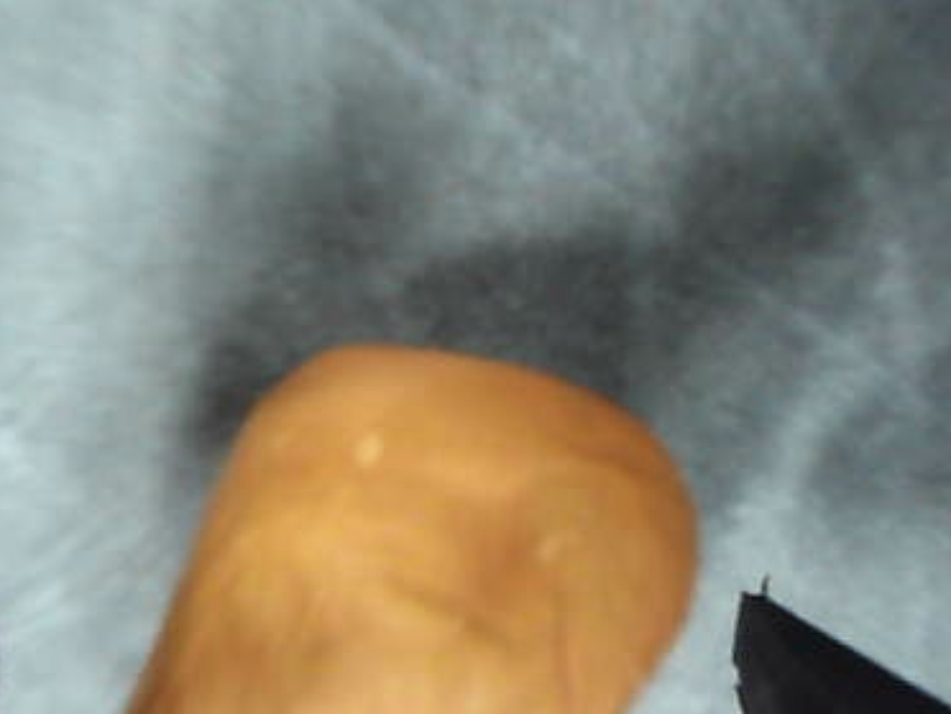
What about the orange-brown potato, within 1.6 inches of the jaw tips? yes
